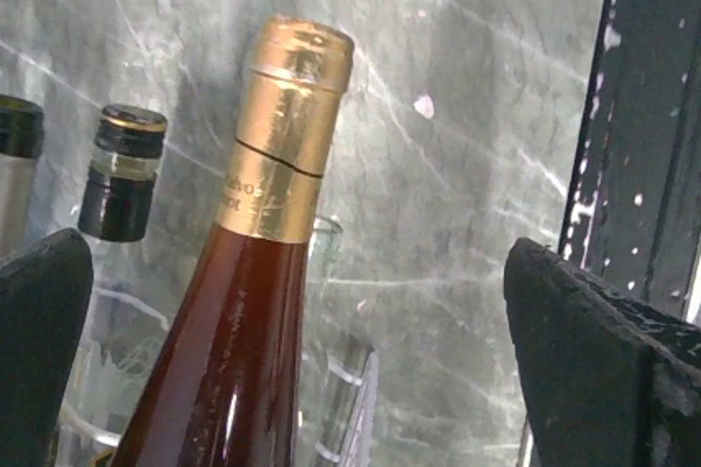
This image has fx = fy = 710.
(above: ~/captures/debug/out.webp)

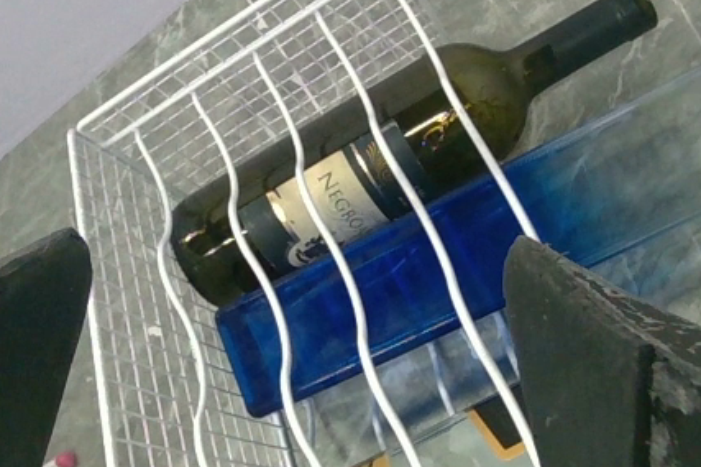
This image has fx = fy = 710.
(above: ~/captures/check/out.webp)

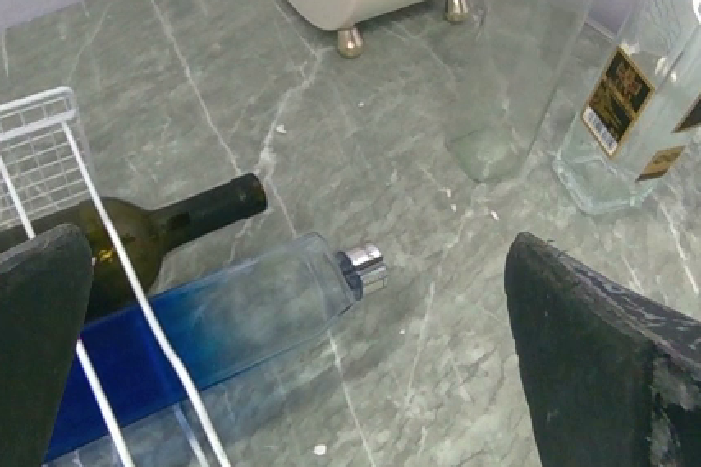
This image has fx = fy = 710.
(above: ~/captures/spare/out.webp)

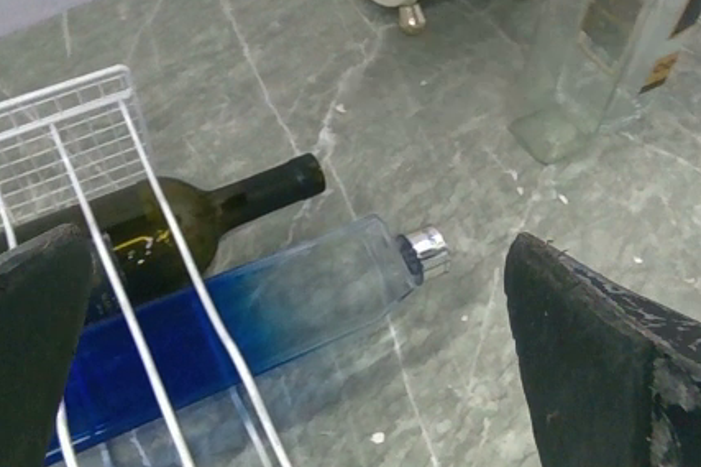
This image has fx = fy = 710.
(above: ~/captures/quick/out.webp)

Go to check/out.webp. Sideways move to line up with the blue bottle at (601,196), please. Right: 130 mm
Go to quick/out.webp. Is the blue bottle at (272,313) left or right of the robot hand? Left
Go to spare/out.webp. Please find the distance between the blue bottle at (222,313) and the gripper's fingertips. 266 mm
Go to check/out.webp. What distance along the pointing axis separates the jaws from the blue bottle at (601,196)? 109 mm
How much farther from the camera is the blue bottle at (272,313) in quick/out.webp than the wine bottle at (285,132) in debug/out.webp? 193 mm
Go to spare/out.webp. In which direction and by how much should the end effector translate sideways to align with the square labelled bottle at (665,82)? Right: 218 mm
